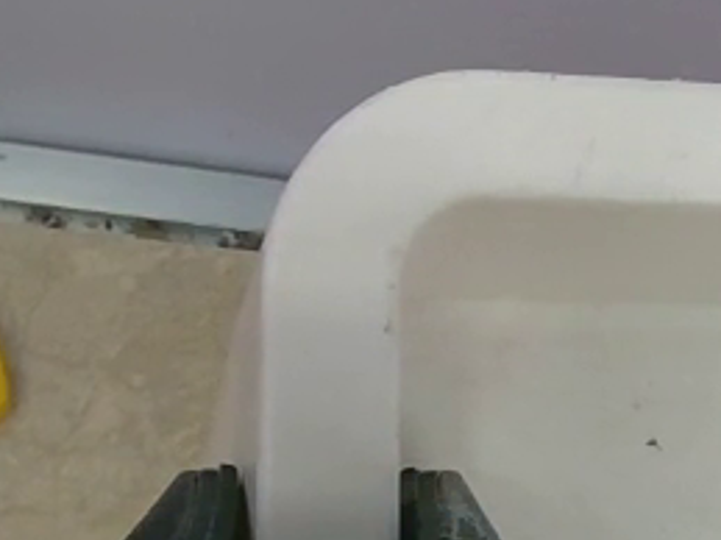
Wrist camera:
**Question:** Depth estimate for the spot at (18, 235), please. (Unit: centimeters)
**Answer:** I'd say 40.9 centimeters.

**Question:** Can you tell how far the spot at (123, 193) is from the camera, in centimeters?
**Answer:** Somewhere near 42.8 centimeters.

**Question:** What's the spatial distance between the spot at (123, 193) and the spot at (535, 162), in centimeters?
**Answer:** It's about 31.1 centimeters.

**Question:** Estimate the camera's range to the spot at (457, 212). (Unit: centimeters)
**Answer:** Roughly 13.6 centimeters from the viewpoint.

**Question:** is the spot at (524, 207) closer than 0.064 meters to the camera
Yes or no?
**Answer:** no

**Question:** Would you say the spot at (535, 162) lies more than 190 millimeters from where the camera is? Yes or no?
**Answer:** no

